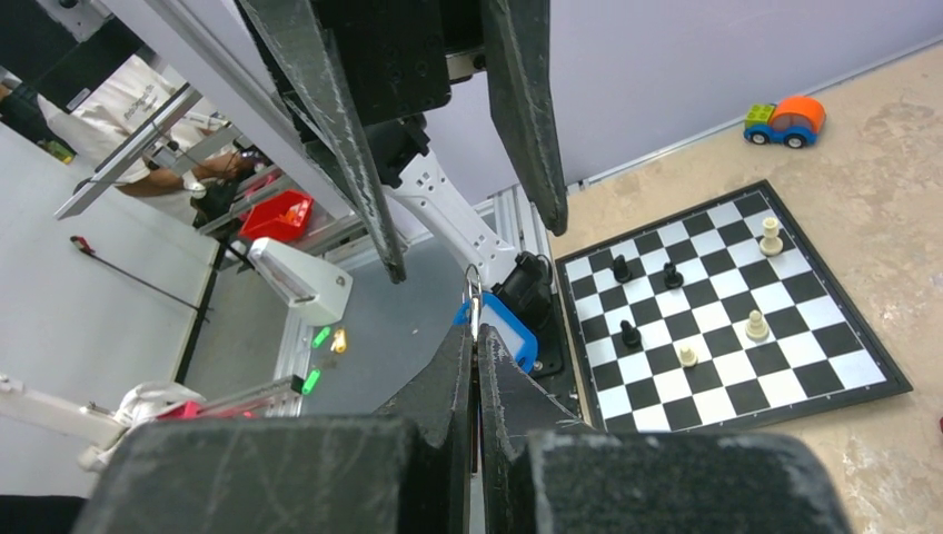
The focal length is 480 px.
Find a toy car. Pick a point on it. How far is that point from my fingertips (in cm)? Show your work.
Where the fingertips would meet: at (474, 359), depth ≈ 14.8 cm
Toy car: at (787, 122), depth ≈ 68.0 cm
Ahead = object depth - fingertip depth = 68.0 - 14.8 = 53.2 cm
Right of the fingertips ≈ 43.9 cm
Down from the fingertips ≈ -24.0 cm
Total distance = sqrt(ahead^2 + right^2 + down^2) = sqrt(53.2^2 + 43.9^2 + (-24.0)^2) = 73.0 cm
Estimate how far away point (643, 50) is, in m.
0.733
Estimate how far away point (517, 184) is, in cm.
93.6
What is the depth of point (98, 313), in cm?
226.3
